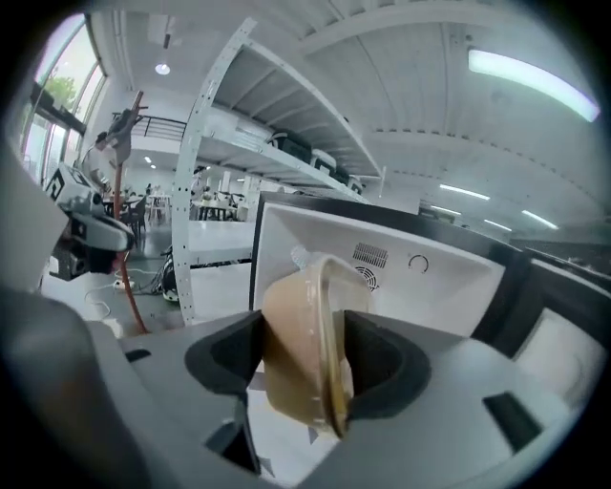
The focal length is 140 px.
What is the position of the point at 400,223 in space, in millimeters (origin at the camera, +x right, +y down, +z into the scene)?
(110, -21, 149)

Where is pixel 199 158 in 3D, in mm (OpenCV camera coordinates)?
(-670, -530, 712)

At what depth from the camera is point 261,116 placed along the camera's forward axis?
833 mm

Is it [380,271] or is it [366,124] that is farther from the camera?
[366,124]

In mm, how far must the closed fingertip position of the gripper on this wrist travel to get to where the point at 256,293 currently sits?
261

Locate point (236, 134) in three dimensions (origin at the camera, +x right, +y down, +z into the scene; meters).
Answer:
(-0.235, -0.367, 0.396)

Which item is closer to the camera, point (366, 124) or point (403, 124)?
point (403, 124)

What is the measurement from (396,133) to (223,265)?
316.2cm

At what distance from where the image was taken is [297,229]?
374 millimetres

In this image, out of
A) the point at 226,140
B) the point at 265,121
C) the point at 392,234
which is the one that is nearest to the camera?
the point at 392,234

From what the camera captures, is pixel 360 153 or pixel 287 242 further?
pixel 360 153

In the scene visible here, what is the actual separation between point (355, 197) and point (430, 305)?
1.07m

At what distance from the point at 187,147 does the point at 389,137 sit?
295.2cm

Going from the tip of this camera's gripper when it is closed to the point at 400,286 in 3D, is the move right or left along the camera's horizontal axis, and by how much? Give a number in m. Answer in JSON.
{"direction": "right", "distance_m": 0.243}

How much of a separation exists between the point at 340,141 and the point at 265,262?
1185 millimetres

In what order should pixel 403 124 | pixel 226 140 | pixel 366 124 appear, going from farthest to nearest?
pixel 366 124
pixel 403 124
pixel 226 140

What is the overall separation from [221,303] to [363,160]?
1649 mm

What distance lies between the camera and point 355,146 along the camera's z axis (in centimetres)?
104.0

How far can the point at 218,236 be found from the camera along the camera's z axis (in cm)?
64.2

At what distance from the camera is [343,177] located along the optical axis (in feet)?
4.32

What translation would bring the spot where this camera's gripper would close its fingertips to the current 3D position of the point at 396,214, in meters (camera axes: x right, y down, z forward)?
(0.114, -0.085, 0.044)

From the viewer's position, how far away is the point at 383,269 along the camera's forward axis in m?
0.34

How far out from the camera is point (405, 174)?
3.33 metres

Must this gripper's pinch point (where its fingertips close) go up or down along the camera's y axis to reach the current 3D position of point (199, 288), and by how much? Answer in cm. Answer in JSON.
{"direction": "down", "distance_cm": 22.5}

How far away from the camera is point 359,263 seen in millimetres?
376

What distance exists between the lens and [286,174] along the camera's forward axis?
913mm

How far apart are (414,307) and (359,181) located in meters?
1.66
